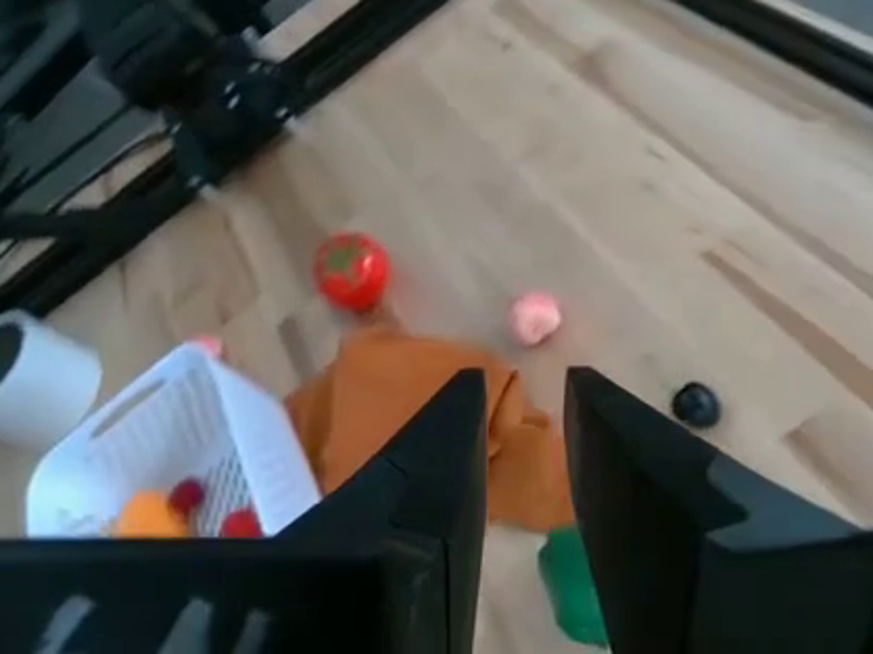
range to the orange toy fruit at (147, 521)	43 cm
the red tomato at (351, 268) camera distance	47 cm
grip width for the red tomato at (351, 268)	5 cm
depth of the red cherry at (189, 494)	45 cm
